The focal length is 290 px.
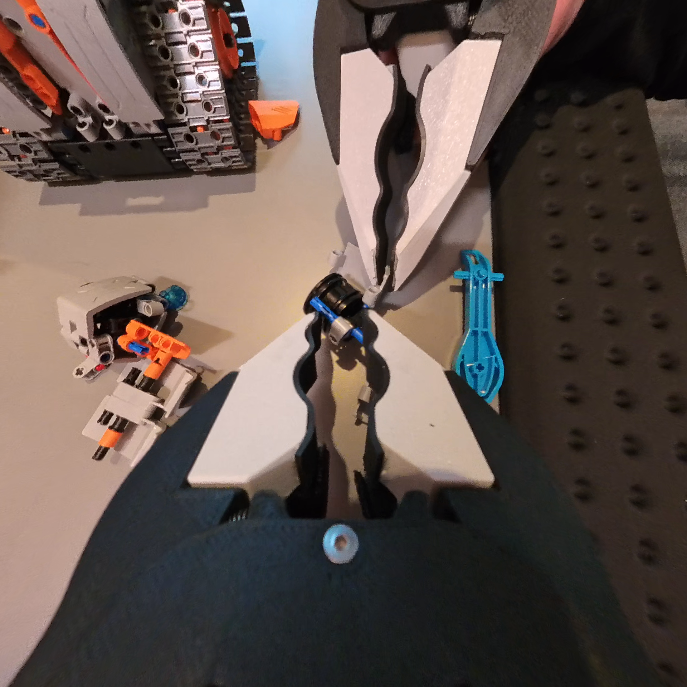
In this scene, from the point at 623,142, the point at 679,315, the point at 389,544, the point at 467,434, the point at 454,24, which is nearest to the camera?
the point at 389,544

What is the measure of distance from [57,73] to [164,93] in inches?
2.03

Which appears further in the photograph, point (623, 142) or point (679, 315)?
point (623, 142)

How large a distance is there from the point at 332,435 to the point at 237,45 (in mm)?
300

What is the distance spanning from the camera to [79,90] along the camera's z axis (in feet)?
0.526

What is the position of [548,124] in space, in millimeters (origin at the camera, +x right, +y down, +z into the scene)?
(131, -141, 185)

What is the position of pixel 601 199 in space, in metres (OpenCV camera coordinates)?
(0.152, -0.085, 0.170)

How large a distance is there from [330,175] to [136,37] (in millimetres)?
121

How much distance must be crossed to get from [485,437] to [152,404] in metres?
0.164

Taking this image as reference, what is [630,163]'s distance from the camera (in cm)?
17.6

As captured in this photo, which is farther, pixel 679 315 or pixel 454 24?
pixel 679 315

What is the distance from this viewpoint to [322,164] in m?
0.208

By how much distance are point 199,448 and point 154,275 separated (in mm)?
166

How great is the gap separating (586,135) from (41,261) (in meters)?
0.366

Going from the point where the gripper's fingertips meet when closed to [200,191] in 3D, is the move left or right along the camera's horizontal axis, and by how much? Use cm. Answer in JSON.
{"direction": "left", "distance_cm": 10.2}

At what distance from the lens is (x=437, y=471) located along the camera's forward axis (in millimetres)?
64

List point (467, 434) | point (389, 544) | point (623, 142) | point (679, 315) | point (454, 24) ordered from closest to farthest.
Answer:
point (389, 544)
point (467, 434)
point (454, 24)
point (679, 315)
point (623, 142)

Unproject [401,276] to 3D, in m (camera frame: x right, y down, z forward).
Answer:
(0.031, -0.036, 0.155)

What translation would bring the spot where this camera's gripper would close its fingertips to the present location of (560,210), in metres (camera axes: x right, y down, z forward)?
(0.127, -0.063, 0.018)

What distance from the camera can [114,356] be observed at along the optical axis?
15.5 cm

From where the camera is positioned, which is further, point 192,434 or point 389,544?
point 192,434

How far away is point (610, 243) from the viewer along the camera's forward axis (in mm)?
163

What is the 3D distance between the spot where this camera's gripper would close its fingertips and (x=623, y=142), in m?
0.209

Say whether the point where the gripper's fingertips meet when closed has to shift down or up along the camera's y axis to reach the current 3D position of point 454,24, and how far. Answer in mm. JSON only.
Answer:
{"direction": "up", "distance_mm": 102}

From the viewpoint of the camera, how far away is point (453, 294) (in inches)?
7.07

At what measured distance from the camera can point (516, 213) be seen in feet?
0.573

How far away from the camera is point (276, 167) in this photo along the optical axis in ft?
0.686
